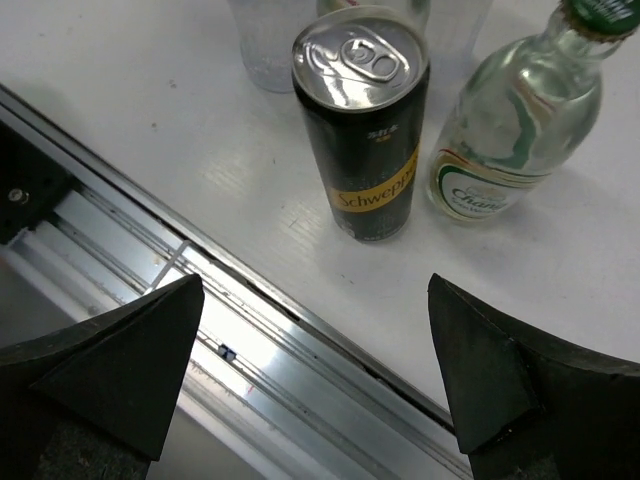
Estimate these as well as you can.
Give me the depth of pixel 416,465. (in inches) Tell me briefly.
The estimated depth of pixel 416,465 from the camera is 9.4 inches.
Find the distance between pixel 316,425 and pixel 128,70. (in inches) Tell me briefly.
distance from pixel 316,425 to pixel 128,70 is roughly 12.6 inches
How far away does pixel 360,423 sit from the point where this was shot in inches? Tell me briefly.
From where the picture was taken, pixel 360,423 is about 9.7 inches away.
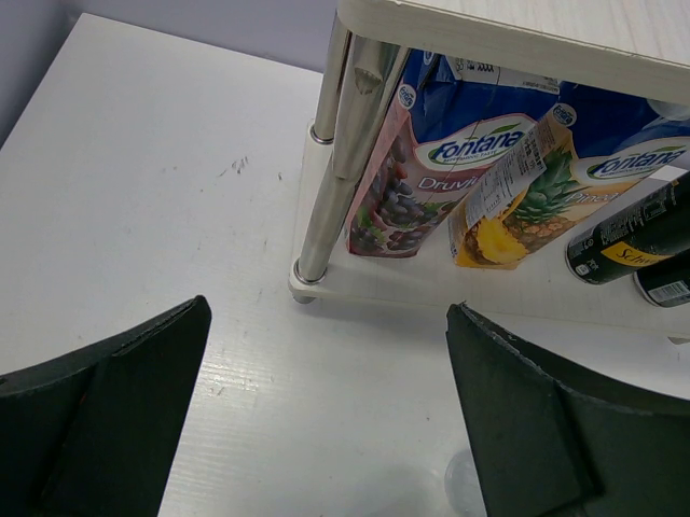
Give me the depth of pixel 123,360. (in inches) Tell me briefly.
The estimated depth of pixel 123,360 from the camera is 3.7 inches.
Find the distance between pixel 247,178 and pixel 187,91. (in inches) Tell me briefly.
distance from pixel 247,178 to pixel 187,91 is roughly 5.8 inches
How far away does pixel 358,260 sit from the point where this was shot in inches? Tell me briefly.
From where the picture was taken, pixel 358,260 is about 15.9 inches away.
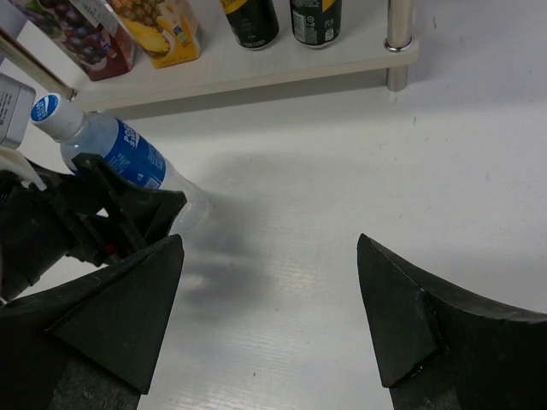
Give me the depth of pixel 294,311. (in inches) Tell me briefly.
The estimated depth of pixel 294,311 from the camera is 13.5 inches.
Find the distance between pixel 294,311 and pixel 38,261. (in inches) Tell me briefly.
distance from pixel 294,311 to pixel 38,261 is roughly 8.9 inches
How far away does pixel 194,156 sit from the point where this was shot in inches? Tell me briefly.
From where the picture was taken, pixel 194,156 is about 18.2 inches away.
